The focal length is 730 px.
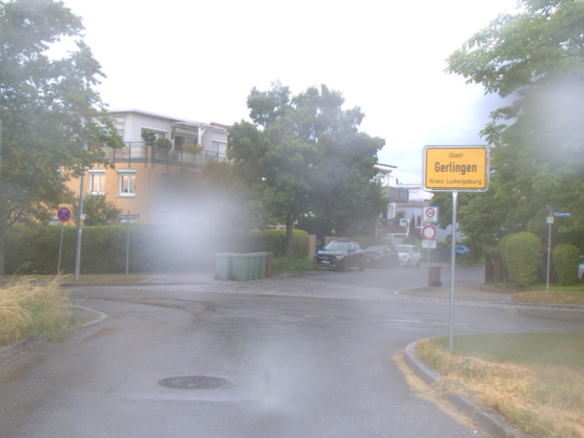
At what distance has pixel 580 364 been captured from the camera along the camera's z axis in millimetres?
9722

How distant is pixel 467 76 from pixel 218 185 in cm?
2226

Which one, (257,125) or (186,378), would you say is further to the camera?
(257,125)

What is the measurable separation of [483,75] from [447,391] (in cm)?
688

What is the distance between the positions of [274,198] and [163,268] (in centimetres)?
646

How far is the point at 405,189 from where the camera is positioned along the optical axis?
1110 centimetres

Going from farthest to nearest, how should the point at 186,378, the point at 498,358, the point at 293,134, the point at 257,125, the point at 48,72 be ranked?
1. the point at 257,125
2. the point at 293,134
3. the point at 48,72
4. the point at 498,358
5. the point at 186,378

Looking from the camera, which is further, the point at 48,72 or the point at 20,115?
the point at 48,72

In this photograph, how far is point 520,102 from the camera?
12558 mm

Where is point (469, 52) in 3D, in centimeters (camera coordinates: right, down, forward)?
(316, -283, 1309)

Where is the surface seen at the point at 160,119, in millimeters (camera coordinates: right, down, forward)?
(-8109, -5844, 44584)

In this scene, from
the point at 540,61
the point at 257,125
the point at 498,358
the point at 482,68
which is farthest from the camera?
the point at 257,125

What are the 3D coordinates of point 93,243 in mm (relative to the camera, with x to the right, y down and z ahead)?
(-9465, 1121, 34566)

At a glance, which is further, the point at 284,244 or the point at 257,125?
the point at 284,244

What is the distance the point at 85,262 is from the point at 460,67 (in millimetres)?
25563

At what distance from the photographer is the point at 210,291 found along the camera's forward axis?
25623 millimetres

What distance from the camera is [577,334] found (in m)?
13.8

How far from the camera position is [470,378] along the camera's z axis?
23.3 ft

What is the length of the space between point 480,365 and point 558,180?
9.32 feet

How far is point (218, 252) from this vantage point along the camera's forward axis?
35.6 m

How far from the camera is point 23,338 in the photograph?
31.6 ft

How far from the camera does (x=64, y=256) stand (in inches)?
1367

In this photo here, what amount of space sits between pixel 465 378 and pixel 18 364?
5140 millimetres
